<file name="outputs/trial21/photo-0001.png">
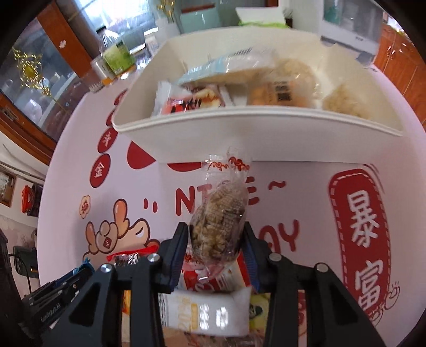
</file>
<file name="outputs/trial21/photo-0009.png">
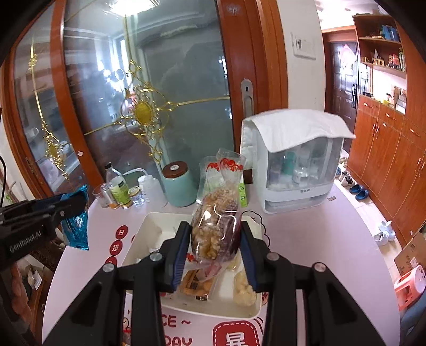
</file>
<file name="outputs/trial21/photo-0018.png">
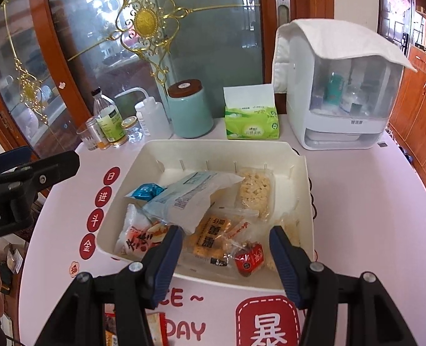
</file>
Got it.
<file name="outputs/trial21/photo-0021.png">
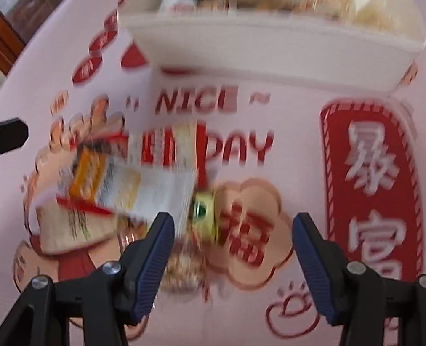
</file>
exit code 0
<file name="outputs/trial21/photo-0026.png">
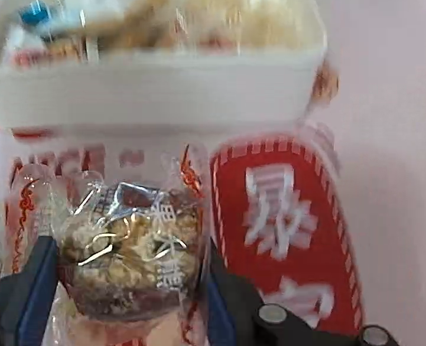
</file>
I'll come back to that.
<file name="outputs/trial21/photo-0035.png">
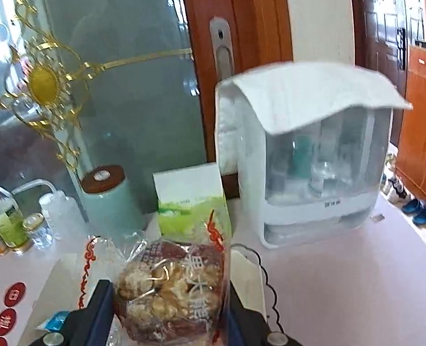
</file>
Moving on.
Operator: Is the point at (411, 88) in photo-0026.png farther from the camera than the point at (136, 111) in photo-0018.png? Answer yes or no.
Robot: no
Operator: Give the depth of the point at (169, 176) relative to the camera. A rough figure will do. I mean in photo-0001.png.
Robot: about 20 cm
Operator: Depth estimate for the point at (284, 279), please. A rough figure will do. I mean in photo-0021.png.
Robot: about 19 cm
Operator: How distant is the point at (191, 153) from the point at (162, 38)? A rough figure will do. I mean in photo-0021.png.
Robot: about 13 cm
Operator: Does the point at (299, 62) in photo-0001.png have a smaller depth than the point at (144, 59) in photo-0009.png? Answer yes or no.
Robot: yes
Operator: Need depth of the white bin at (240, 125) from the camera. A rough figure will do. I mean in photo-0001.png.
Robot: about 12 cm
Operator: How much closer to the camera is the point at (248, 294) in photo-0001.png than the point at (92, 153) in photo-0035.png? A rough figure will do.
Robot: 44 cm
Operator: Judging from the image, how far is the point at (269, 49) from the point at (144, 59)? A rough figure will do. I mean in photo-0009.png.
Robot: about 38 cm
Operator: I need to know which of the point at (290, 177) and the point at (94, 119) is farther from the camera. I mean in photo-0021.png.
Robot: the point at (94, 119)
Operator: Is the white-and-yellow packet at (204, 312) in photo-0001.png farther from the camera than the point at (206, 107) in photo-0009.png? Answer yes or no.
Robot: no
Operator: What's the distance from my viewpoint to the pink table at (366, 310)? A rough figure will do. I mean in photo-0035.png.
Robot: about 35 cm
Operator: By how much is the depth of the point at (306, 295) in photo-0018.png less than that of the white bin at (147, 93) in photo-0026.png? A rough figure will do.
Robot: 21 cm
